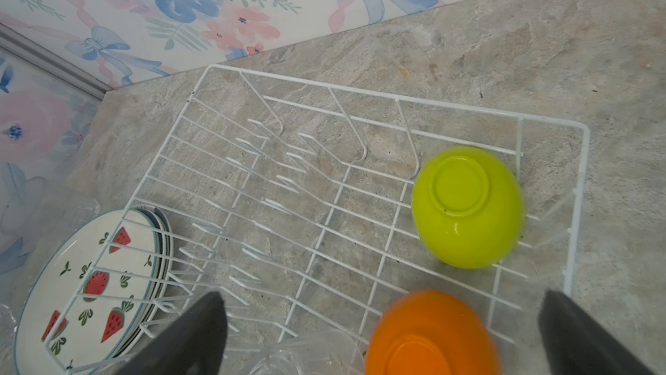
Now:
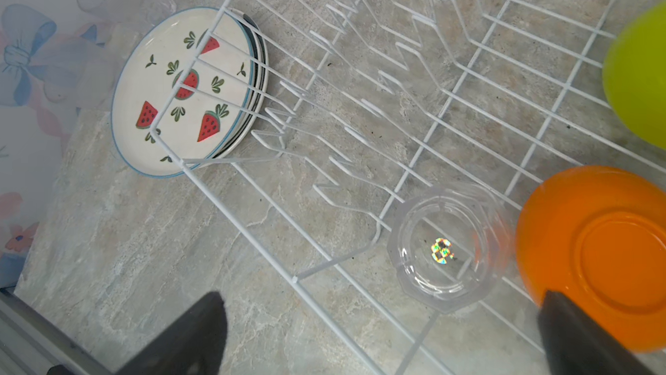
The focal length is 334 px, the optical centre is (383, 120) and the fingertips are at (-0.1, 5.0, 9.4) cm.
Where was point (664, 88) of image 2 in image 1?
[435, 226]
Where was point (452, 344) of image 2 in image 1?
out of view
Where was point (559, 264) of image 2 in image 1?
out of view
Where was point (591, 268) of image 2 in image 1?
out of view
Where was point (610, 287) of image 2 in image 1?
out of view
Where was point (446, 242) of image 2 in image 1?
out of view
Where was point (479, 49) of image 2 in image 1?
[332, 209]
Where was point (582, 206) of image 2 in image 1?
[387, 336]
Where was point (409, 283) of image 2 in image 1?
out of view
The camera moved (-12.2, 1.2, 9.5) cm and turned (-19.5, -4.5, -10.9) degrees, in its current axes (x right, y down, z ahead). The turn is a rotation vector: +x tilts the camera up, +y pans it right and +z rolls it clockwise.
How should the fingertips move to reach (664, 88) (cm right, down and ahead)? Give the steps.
Match in image 1: (435, 226)
Lens distortion: small
With the camera's turn undone = (435, 226) rotated by (19.5, 4.5, 10.9) degrees = (449, 120)
Parallax in x = 449 - 664 = -215 px
Pixels from centre = 449 - 383 = 66 px
Depth = (focal length * move right - pixels from centre * move ahead) / parallax = (334 * (-12.2) - 66 * 9.5) / (-215) = (-4074.8 - 627) / (-215) = -4701.8 / (-215) = 21.9 cm
Right of the camera = (x - centre x) * depth / focal length = (664 - 383) * 21.9 / 334 = 18.4 cm
Down from the camera = (y - centre y) * depth / focal length = (88 - 120) * 21.9 / 334 = -2.1 cm
From the fingertips = (right, down, depth) - fingertips = (18.4, -2.1, 21.9) - (-0.1, 5.0, 9.4) = (18.5, -7.1, 12.5) cm
Between the fingers? no
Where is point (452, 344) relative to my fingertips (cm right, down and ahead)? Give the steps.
Match in image 1: out of view, so can't triangulate
Estimated depth: about 28.5 cm
Right of the camera: about 6.0 cm
Down from the camera: about 17.9 cm
From the fingertips = (right, down, depth) - fingertips = (6.0, 17.9, 28.5) - (-0.1, 5.0, 9.4) = (6.1, 12.9, 19.1) cm
Between the fingers? no
